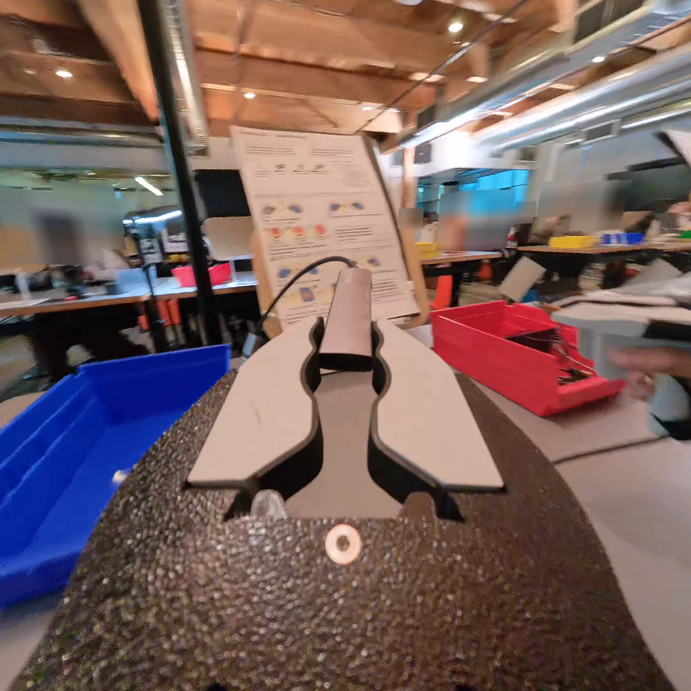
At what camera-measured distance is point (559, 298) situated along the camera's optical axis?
33.18 inches

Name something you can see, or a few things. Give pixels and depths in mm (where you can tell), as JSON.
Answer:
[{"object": "thin black lead", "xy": [289, 283]}, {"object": "hub", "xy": [346, 317], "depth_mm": 126}]

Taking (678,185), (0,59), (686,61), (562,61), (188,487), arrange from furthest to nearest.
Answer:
1. (678,185)
2. (0,59)
3. (686,61)
4. (562,61)
5. (188,487)

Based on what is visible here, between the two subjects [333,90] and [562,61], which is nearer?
[562,61]

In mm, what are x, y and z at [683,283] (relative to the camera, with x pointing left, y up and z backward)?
(-1174, 214, -1005)

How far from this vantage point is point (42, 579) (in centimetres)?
22.2

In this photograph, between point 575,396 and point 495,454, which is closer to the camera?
point 495,454

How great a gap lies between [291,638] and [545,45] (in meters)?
5.14

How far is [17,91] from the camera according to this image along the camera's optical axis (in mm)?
4387

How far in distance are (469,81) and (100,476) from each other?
6.72 metres

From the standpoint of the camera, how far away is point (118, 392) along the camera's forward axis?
45.4cm

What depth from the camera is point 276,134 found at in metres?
0.59

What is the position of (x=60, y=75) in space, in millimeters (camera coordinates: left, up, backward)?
(4143, 3928, -4211)

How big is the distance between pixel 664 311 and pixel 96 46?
242.52 inches

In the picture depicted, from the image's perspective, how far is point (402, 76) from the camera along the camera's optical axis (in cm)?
496.1

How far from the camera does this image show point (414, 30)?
384.3 centimetres

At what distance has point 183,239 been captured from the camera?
2.35 m

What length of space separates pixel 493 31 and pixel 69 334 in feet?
19.36
